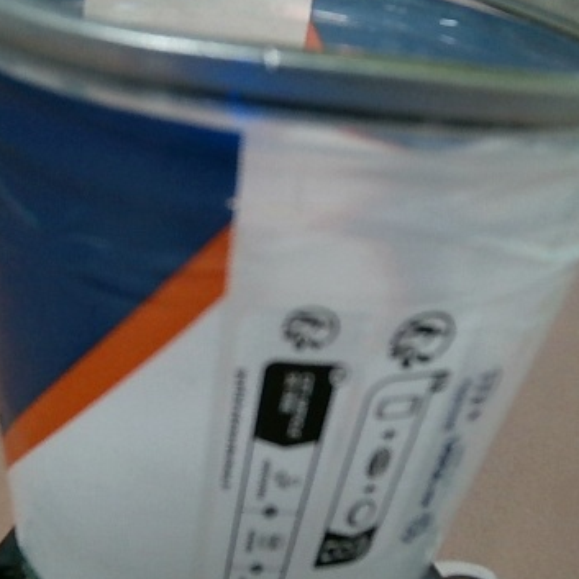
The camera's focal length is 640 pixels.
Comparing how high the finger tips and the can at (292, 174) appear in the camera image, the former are lower.
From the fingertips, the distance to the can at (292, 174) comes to 12.9 centimeters.
